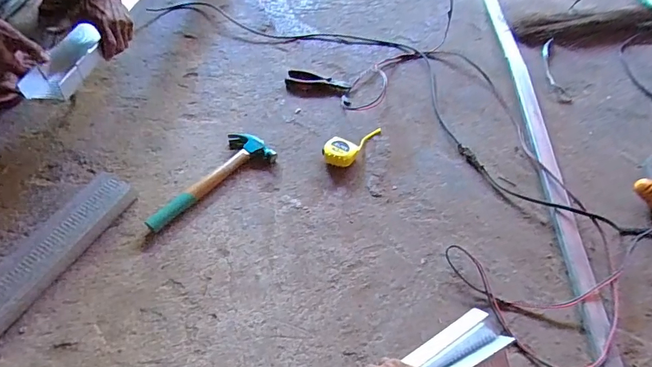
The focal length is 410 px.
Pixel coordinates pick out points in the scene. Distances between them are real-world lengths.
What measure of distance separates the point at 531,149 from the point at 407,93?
294 mm

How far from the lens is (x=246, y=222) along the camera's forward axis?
0.75 metres

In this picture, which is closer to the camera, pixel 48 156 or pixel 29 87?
pixel 29 87

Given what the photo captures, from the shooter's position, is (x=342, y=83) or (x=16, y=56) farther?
(x=342, y=83)

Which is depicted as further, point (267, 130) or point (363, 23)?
point (363, 23)

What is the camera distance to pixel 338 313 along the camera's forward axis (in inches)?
26.39

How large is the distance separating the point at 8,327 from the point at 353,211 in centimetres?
57.7

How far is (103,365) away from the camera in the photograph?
1.987ft

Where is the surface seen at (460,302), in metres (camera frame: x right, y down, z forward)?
(0.222, 0.197, 0.683)

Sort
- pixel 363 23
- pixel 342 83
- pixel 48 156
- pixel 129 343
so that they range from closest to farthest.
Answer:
1. pixel 129 343
2. pixel 48 156
3. pixel 342 83
4. pixel 363 23

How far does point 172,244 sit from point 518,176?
0.68 meters

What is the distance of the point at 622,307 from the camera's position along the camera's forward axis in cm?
69.5

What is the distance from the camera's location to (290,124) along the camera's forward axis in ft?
2.95

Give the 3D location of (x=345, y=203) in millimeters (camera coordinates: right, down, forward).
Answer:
(38, 39, 792)

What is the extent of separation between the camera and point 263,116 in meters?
0.91

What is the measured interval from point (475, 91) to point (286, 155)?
478 millimetres

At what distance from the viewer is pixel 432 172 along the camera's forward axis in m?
0.84

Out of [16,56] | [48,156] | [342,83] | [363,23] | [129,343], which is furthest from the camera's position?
[363,23]

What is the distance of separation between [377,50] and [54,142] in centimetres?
76.2

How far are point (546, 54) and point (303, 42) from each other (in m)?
0.62

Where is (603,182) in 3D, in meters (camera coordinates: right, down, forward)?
(0.556, -0.002, 0.829)

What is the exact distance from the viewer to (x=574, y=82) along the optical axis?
100.6cm

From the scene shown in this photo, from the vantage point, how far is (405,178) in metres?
0.83
